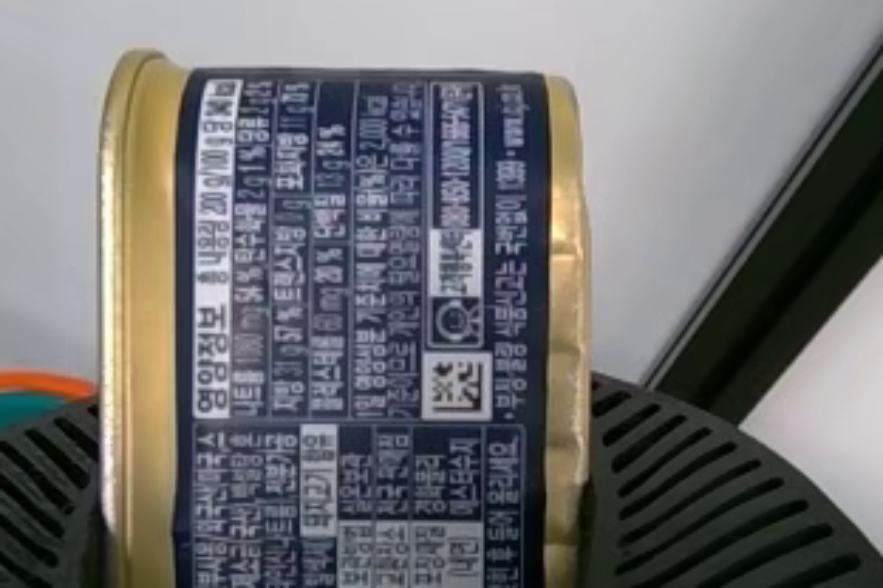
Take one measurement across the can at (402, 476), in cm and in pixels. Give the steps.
Real span: about 4.6 cm
Endpoints: (102, 479), (584, 475)
Apparent span = sqrt((584 - 102)^2 + (479 - 475)^2) = 482 px
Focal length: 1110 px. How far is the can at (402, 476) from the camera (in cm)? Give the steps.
Distance = focal length * real span / apparent span = 1110 * 4.6 / 482 = 10.6 cm
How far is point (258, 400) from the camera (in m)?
0.105
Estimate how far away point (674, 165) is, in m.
0.475
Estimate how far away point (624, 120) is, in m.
0.468
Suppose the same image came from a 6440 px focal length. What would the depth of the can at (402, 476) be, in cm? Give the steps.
Distance = focal length * real span / apparent span = 6440 * 4.6 / 482 = 61.5 cm
